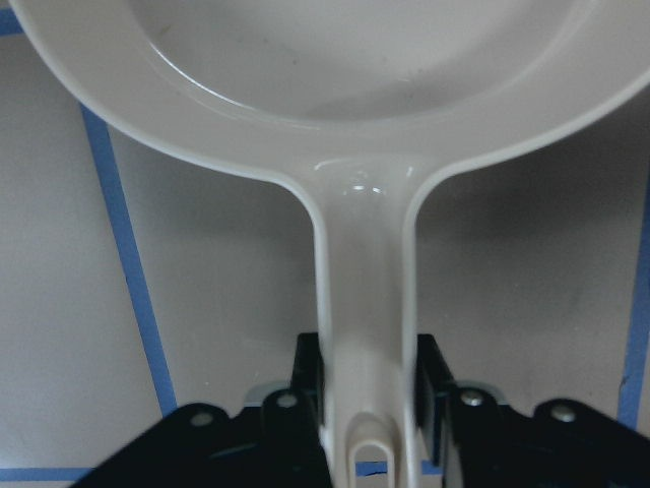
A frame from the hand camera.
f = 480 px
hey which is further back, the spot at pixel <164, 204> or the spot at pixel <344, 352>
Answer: spot at pixel <164, 204>
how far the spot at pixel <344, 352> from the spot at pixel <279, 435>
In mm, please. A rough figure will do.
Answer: 65
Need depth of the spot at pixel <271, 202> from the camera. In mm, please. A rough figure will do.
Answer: 214
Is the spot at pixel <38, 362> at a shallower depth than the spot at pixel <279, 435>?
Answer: No.
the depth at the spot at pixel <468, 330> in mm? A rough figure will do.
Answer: 229
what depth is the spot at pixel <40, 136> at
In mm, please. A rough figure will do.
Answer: 211
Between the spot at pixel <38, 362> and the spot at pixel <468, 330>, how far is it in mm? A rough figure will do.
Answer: 224
